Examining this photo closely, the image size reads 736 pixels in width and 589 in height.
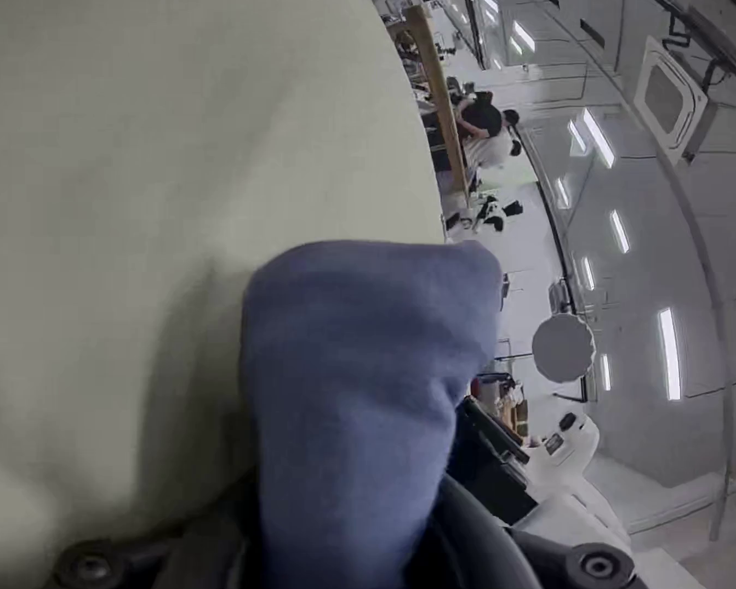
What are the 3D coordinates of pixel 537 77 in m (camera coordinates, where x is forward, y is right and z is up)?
(5.027, 3.706, 4.629)

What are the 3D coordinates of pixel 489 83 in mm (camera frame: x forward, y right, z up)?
(5394, 2660, 4482)

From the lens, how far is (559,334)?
3531mm

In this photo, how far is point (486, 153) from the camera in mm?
3393

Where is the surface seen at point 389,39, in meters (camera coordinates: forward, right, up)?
(0.762, 0.086, 0.791)

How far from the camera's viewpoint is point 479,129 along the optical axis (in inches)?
121.89

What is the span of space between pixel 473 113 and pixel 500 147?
0.53 m

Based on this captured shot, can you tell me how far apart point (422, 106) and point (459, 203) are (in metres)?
1.47

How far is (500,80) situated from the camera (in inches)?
209.53

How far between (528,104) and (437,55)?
6.14 metres

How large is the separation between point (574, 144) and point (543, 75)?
11.160 ft

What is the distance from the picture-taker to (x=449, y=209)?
437.2 cm

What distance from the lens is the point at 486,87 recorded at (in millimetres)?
5425

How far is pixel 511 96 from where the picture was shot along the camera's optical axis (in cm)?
546.0

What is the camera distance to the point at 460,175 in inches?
86.41

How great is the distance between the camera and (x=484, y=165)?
3.60m

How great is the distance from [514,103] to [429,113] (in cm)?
382.5

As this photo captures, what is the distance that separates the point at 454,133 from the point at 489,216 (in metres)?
2.40
